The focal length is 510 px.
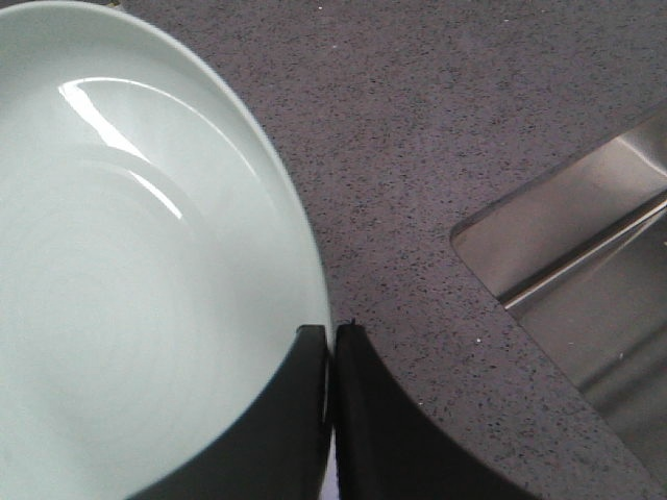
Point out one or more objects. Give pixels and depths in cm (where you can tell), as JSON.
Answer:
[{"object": "plate", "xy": [125, 293], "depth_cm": 15.3}, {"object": "steel sink basin", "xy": [584, 271]}]

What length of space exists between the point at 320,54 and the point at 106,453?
0.429m

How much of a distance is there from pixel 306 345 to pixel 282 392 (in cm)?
1.8

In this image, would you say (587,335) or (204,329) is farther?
(587,335)

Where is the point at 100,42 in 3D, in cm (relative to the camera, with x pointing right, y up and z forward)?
(-6.5, 5.2, 14.6)

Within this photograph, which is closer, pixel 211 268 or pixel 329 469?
pixel 211 268

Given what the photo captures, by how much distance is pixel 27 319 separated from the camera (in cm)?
15.9

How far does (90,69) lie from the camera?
153mm

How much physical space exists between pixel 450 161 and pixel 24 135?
311 millimetres

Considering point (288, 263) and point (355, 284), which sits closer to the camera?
point (288, 263)

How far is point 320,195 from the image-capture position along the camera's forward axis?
1.349 feet

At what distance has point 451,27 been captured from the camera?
49.2 cm

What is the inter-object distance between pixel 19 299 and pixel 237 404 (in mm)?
78

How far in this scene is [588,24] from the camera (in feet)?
1.523

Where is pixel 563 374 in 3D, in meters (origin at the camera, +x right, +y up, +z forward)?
(0.138, -0.088, 0.310)

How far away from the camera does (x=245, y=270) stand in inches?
5.73

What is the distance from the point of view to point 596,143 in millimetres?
397

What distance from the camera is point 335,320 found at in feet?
1.157
